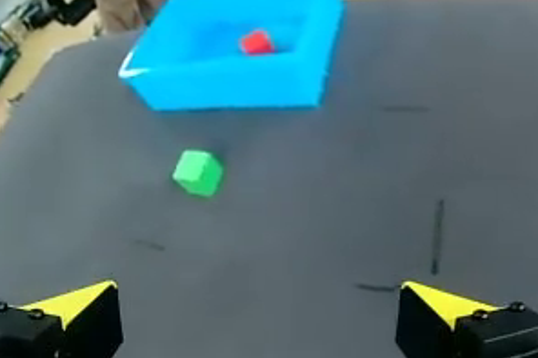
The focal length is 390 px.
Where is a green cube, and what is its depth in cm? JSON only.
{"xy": [197, 173], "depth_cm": 34.4}
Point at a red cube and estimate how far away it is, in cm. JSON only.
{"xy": [253, 42], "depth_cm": 41.4}
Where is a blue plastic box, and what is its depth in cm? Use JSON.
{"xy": [222, 82], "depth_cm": 37.5}
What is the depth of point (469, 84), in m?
0.32
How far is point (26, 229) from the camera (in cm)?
44.5
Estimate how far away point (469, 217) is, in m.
0.26
